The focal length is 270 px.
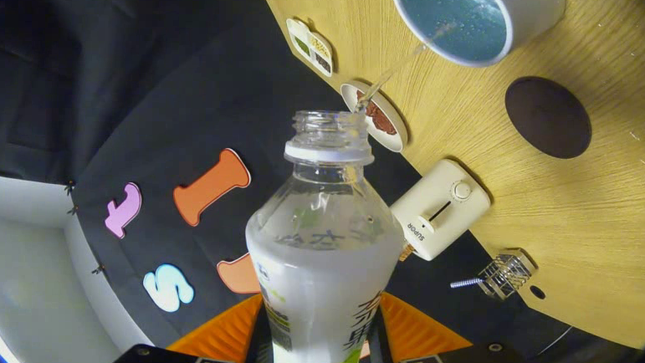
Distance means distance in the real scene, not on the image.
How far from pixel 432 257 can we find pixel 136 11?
1376 mm

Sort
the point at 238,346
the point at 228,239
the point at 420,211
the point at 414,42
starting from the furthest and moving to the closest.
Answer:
the point at 228,239 → the point at 420,211 → the point at 414,42 → the point at 238,346

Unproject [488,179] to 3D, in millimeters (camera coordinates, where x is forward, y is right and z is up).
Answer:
(363, 251, 3)

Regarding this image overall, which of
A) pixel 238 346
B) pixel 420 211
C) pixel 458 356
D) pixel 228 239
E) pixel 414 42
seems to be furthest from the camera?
pixel 228 239

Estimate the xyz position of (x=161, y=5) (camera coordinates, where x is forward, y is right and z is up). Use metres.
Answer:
(0.755, -0.673, 0.842)

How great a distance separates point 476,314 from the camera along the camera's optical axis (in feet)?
2.13

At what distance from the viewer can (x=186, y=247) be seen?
872 mm

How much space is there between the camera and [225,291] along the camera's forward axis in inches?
32.63

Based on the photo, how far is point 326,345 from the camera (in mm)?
98

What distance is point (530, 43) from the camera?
139 mm

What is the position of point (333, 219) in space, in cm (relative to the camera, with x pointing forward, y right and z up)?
(8.8, 0.4, -1.4)

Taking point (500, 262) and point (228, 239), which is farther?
point (228, 239)

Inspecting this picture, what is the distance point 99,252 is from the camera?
3.350 ft

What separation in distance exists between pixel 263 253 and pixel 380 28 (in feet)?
1.16

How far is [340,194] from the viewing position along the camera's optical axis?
0.303 ft

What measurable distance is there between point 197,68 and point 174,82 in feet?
0.41

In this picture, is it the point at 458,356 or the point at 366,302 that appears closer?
the point at 458,356

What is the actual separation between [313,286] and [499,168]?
34.6 cm

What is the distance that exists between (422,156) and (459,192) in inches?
6.89

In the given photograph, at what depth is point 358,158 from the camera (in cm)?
9.0

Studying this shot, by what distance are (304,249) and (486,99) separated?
281 millimetres

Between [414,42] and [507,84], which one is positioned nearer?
[507,84]

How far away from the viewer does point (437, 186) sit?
39.7 centimetres
